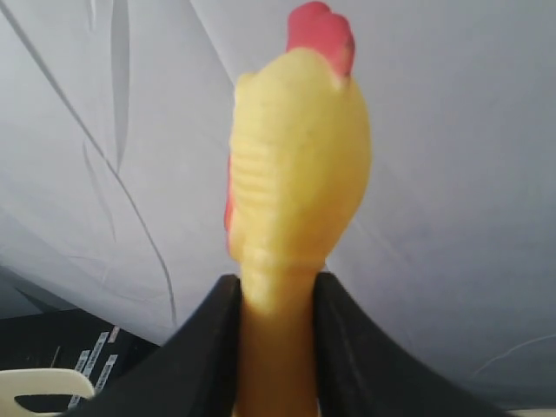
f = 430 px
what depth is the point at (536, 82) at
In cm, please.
27.7 centimetres
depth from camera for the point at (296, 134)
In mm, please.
93 millimetres
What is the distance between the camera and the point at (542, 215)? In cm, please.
34.3 centimetres
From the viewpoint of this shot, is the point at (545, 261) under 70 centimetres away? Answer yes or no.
yes
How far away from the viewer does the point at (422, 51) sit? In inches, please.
10.9 inches
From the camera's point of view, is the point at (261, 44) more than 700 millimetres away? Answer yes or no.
no
